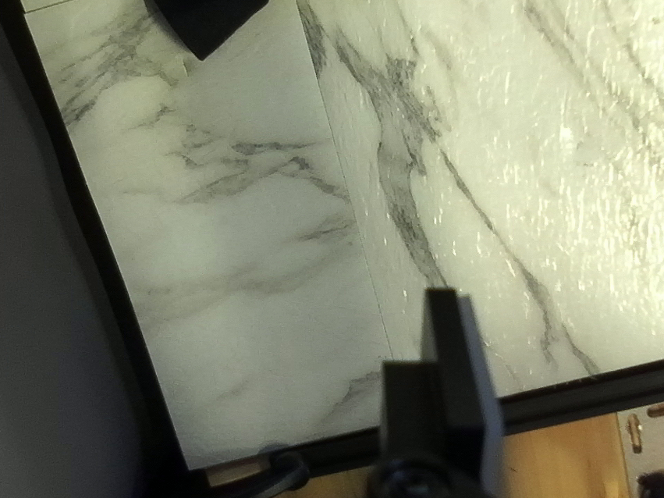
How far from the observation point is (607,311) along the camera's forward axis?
0.54 meters

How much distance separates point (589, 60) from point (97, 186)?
11.96 inches

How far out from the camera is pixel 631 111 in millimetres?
514

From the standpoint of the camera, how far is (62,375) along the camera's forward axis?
0.49m

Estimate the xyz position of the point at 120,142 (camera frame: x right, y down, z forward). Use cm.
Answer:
(-12.8, -6.3, 53.1)

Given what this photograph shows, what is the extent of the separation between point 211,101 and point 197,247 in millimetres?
91

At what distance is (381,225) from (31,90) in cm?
22.3

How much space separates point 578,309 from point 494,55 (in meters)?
0.17

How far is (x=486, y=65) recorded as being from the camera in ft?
1.68

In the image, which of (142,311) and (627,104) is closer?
(627,104)

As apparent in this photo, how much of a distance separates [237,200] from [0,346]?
0.17 metres

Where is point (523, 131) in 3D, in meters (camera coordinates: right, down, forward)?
(0.115, -0.069, 0.519)

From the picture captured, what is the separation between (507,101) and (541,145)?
34 mm

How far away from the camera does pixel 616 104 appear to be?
1.685 ft

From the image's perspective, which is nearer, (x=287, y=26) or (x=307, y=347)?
(x=287, y=26)

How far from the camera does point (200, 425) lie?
0.57m

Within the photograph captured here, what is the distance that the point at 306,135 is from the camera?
0.53m

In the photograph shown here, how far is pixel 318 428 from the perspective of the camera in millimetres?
571

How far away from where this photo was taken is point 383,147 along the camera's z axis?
0.53 meters

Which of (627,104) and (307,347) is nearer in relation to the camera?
(627,104)

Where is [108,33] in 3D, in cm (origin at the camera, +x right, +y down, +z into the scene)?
(-12.9, -12.4, 51.6)
